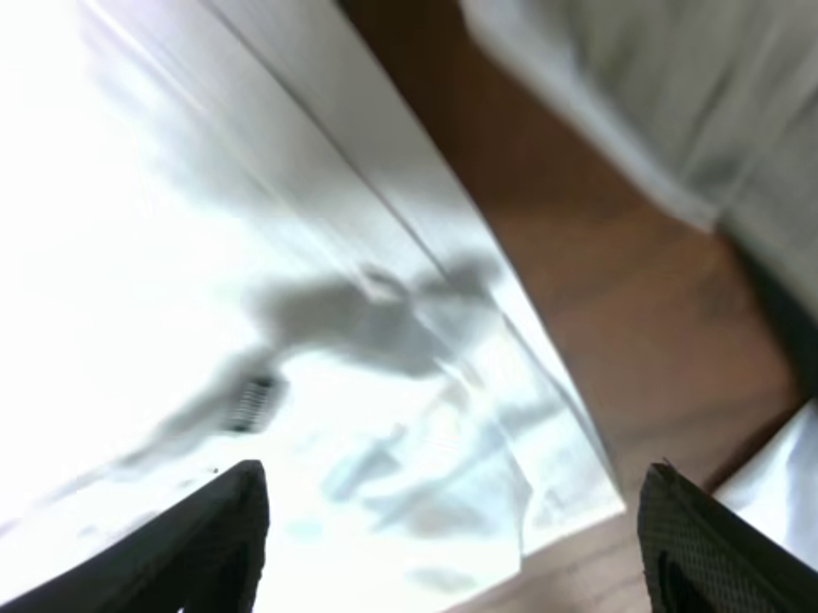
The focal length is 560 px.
the cloth at [198, 227] L/R: left
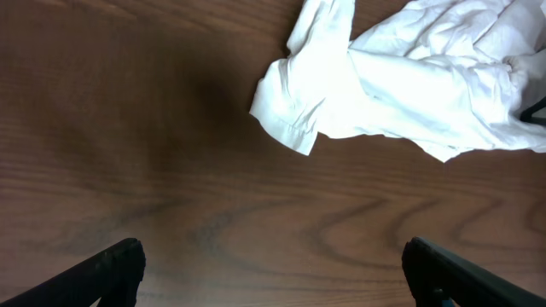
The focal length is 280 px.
the white cloth at [429, 80] L/R: right
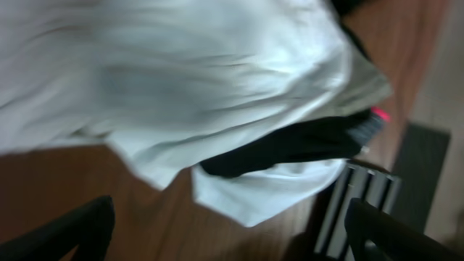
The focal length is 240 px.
the white cloth at [251, 196] L/R: right
